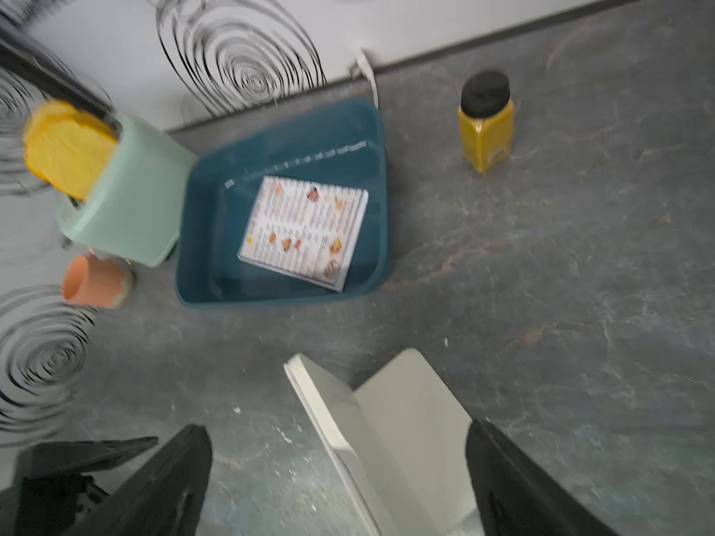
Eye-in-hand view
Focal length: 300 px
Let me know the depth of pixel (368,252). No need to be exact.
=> 41 cm, roughly.
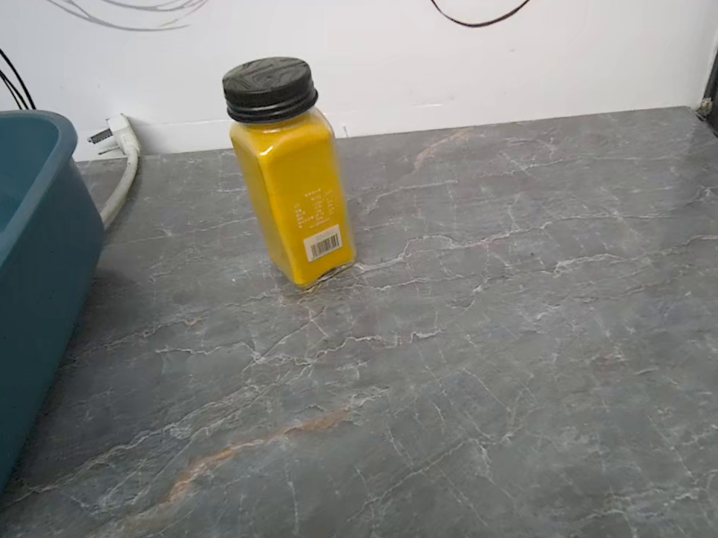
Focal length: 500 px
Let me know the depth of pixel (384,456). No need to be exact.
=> 21 cm, roughly.
